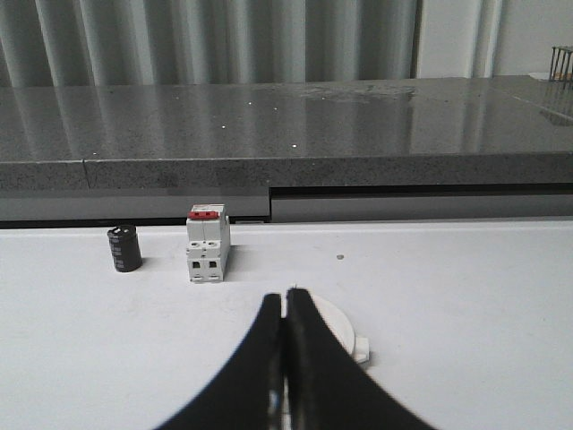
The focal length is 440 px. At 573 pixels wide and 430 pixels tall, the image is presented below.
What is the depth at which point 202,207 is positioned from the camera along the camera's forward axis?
1.596 ft

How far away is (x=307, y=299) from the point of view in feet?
0.347

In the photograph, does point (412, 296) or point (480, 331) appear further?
point (412, 296)

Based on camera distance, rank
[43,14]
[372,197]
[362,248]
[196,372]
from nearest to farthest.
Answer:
[196,372], [362,248], [372,197], [43,14]

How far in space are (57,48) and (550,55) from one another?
45.09 inches

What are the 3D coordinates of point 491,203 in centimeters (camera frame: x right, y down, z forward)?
(27.6, -0.1, 59.0)

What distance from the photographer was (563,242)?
533 millimetres

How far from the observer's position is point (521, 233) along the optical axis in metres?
0.556

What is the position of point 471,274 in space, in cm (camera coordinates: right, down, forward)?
(20.2, 7.5, 47.7)

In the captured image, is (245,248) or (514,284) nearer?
(514,284)

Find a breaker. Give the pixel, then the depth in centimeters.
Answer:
(208, 245), 45.9 centimeters

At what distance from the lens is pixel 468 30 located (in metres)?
1.006

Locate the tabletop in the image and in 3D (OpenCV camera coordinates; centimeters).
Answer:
(466, 296), at (18.1, 9.2, 44.0)

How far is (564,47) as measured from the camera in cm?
100.2

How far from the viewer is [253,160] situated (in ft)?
1.795

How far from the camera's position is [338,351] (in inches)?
3.29

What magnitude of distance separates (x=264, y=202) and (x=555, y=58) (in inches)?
33.60

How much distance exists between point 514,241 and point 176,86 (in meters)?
0.794

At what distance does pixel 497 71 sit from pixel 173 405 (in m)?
1.035
